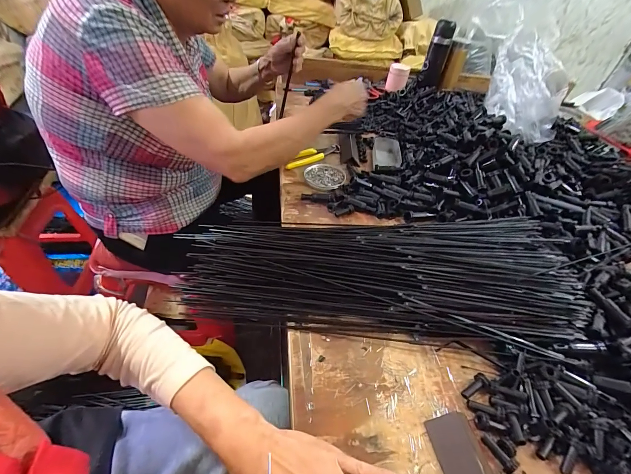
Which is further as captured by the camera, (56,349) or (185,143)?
(185,143)

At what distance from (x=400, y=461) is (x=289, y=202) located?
1.466 ft

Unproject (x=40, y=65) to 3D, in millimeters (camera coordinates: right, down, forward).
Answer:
(-463, -288, 508)

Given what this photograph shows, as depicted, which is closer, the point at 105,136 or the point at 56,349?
the point at 56,349

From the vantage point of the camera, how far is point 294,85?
1.04m

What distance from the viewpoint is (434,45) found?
0.97 m

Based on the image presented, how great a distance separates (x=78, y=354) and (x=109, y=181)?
0.45 metres

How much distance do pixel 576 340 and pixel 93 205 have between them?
0.90 metres

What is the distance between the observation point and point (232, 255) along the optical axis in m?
0.46

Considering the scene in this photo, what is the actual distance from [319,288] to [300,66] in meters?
0.54

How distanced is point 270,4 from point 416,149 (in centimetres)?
168.0

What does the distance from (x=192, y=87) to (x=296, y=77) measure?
60.5cm

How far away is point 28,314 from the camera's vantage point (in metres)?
0.27

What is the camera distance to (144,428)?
1.292ft

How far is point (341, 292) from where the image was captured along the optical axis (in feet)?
1.42

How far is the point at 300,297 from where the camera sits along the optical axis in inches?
16.95

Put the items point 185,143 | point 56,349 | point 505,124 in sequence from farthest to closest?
point 505,124, point 185,143, point 56,349

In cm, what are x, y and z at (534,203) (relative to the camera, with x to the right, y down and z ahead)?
(43.9, -6.8, 60.7)

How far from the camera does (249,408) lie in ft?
1.05

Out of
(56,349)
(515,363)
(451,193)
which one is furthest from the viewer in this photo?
(451,193)

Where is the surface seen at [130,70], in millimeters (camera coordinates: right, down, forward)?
(-291, -262, 476)

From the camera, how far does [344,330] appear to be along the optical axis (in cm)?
41.7
